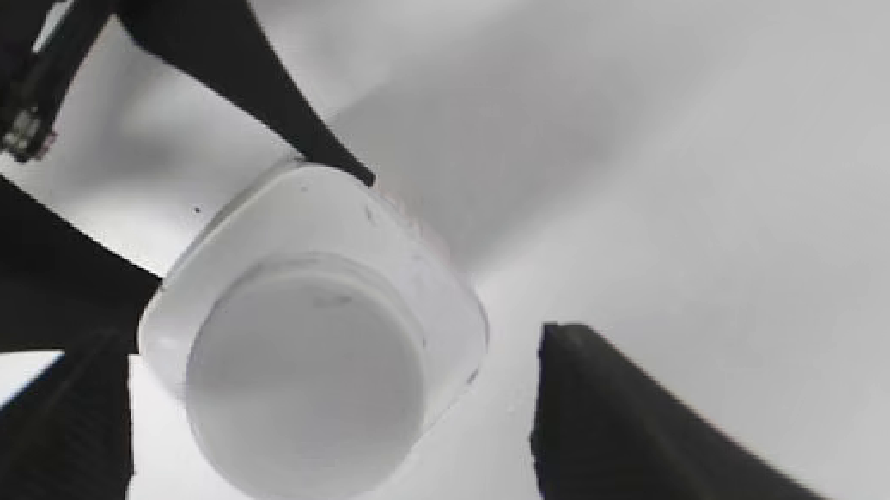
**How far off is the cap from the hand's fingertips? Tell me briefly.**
Around 1.7 cm to the cap.

